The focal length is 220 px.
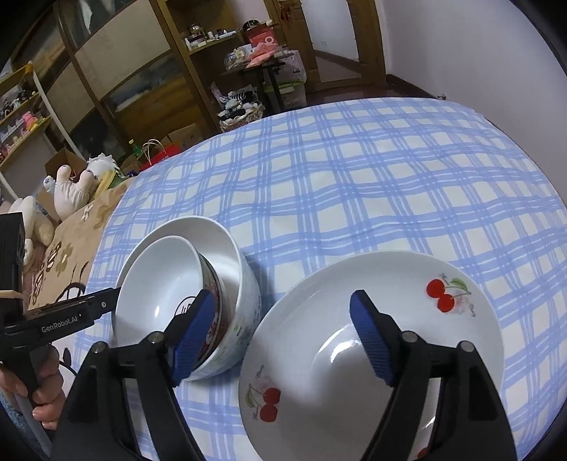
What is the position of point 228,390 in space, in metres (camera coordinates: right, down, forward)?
(-0.046, 0.133, 0.149)

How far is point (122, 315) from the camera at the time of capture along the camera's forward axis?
0.488 ft

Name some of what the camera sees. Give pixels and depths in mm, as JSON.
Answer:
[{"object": "cherry-print plate", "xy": [407, 295], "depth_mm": 139}]

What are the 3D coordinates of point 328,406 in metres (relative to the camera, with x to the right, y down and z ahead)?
(0.033, 0.124, 0.119)

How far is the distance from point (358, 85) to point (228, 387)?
2.243 meters

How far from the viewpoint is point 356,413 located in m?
0.111

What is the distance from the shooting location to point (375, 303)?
0.148 m

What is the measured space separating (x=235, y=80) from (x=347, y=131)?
136.3 centimetres

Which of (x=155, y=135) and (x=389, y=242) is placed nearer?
(x=389, y=242)

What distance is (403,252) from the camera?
13.7 centimetres

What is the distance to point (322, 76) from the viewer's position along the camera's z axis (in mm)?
1569

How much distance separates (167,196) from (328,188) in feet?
0.894

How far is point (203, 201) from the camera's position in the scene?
0.978 feet

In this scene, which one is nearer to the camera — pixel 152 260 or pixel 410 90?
pixel 152 260

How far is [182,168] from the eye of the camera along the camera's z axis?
364 millimetres

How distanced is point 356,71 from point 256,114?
121.5 cm

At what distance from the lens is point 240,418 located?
5.16 inches

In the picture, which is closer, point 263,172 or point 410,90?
point 263,172
